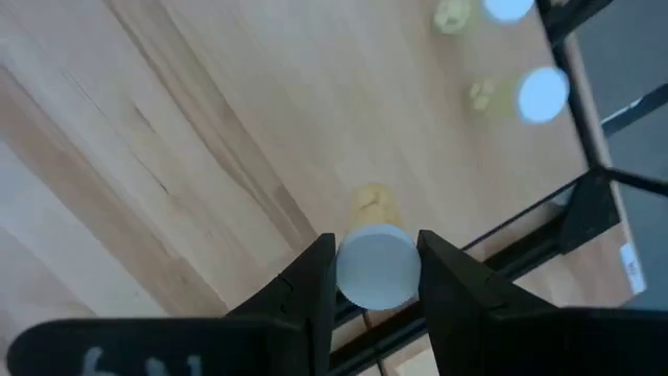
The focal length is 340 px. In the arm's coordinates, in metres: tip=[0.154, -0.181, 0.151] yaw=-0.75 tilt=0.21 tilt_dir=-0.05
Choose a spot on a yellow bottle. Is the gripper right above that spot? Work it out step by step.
Yellow bottle: pixel (376, 265)
Spot straight below the gripper: (369, 247)
Offset right in the picture ≈ -0.002 m
Offset up in the picture ≈ 0.001 m
Picture right, in the arm's axes = (cos(yaw), sin(yaw)) = (cos(-0.75), sin(-0.75)) = (0.732, -0.682)
Picture up, in the arm's axes = (-sin(yaw), cos(yaw)) = (0.682, 0.732)
Move = offset right × picture right + offset up × picture up = -0.002 × (0.732, -0.682) + 0.001 × (0.682, 0.732) = (-0.001, 0.002) m
Goal = tip + move = (0.154, -0.181) + (-0.001, 0.002) = (0.153, -0.179) m
Length of the move = √((-0.001)² + 0.002²) = 0.002 m
Lined up (within 0.02 m)? 0.002 < 0.02, so yes
